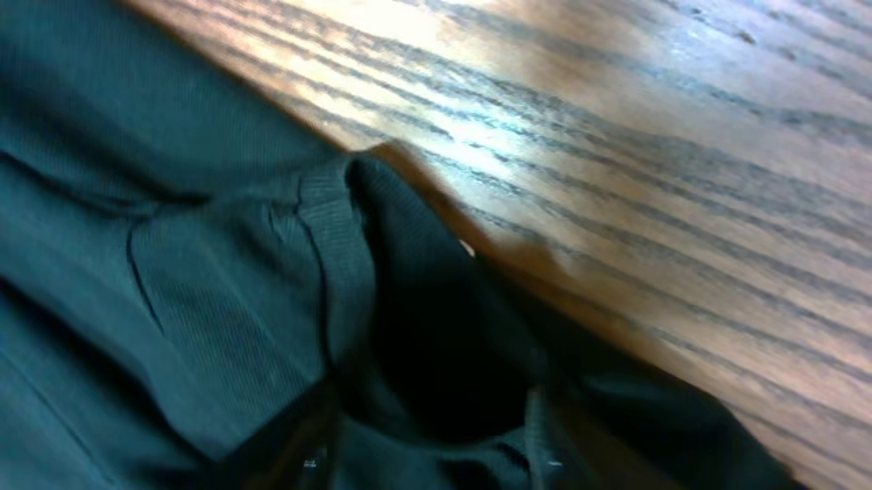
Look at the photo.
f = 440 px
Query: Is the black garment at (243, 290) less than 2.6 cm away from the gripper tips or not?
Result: Nope
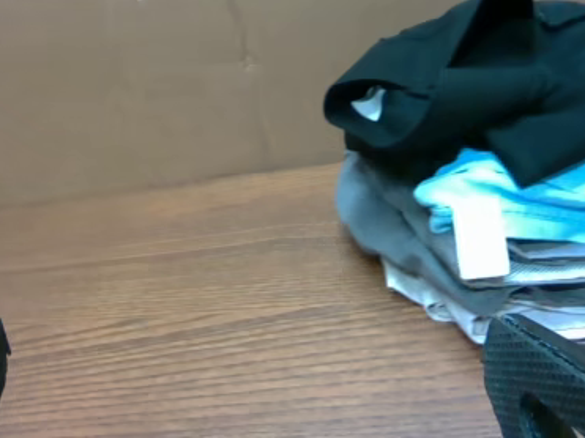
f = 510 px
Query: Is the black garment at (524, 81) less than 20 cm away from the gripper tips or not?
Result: Nope
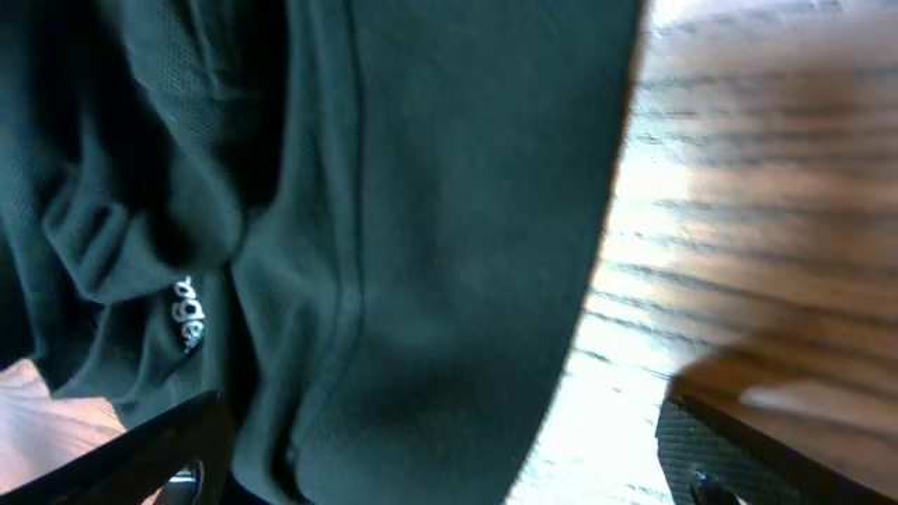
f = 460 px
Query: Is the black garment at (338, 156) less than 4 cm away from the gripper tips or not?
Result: Nope
